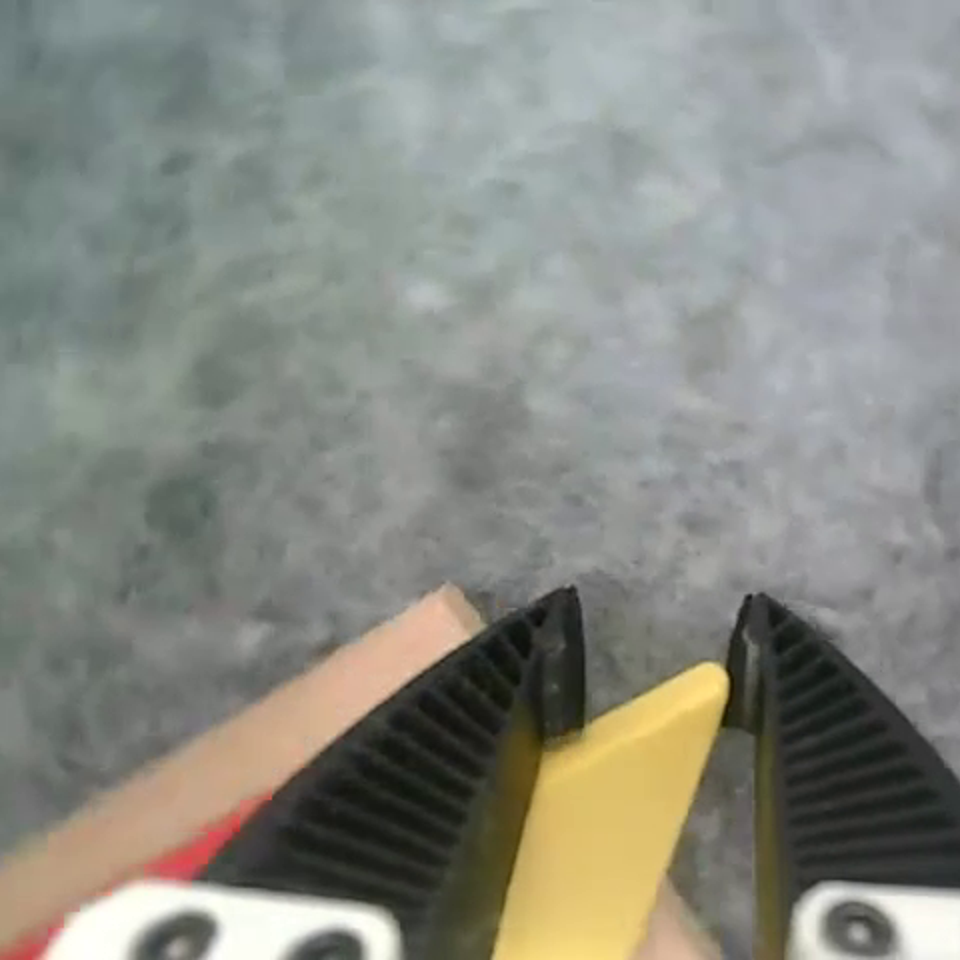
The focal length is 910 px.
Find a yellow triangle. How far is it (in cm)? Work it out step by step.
Position in the image: (591, 785)
Endpoints: (537, 787), (676, 838)
Size in pixels = √((676 − 537)² + (838 − 787)²) = 148 px
Actual size ≈ 1.9 cm
Depth = focal length × actual size ÷ size in pixels = 910 × 1.9 ÷ 148 = 11.7 cm
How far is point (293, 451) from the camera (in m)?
0.125
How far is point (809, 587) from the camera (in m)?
0.133
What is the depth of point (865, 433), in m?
0.130
